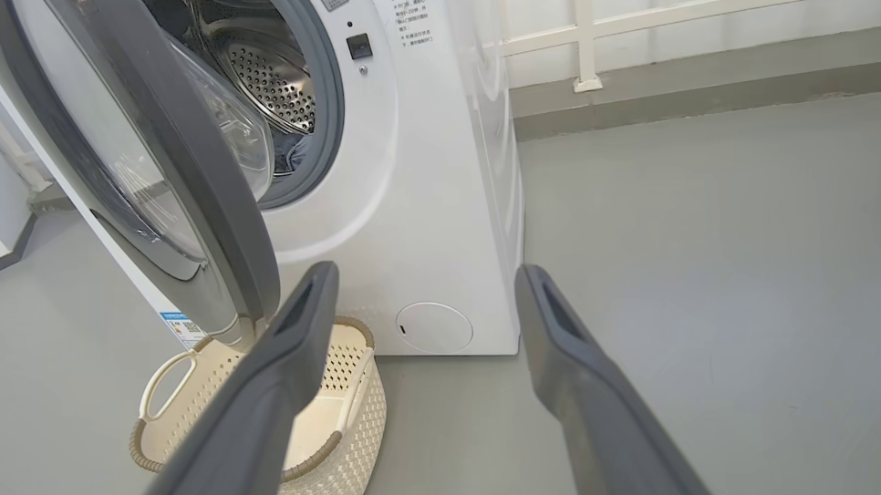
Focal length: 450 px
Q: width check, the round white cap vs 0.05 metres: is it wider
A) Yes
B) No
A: A
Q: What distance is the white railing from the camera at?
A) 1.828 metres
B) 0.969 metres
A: B
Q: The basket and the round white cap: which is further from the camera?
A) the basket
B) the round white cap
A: B
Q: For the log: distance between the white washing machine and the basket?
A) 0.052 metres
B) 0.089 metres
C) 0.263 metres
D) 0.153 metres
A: C
